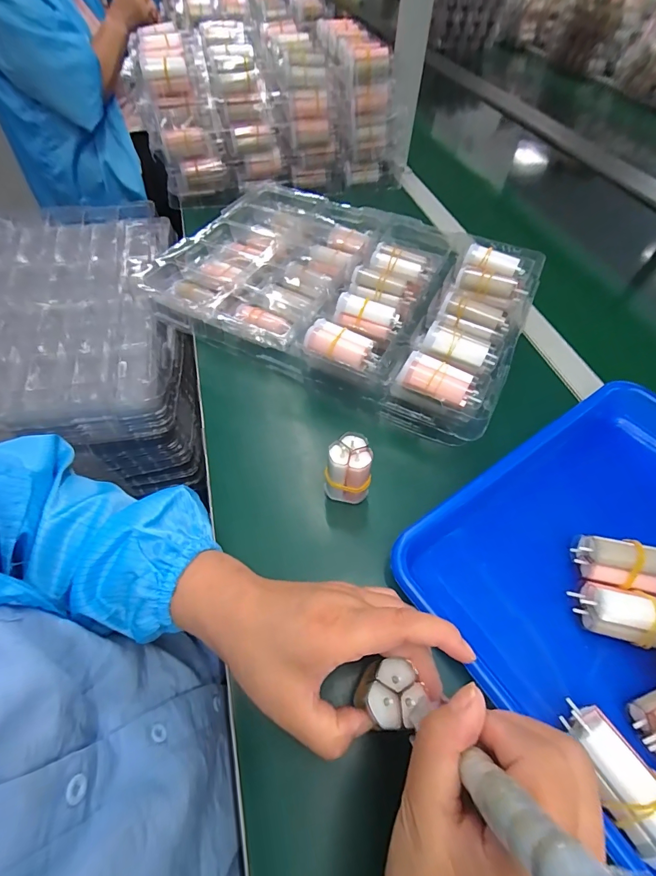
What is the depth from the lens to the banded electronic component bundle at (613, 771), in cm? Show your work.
Edges: (559, 717), (655, 851)
Real span across the view ≈ 9.4 cm
Apparent span = √((655 - 559)² + (851 - 717)²) = 165 px
Focal length ≈ 390 px
Distance from the camera = focal length · real span / apparent span = 390 · 9.4 / 165 = 22.2 cm
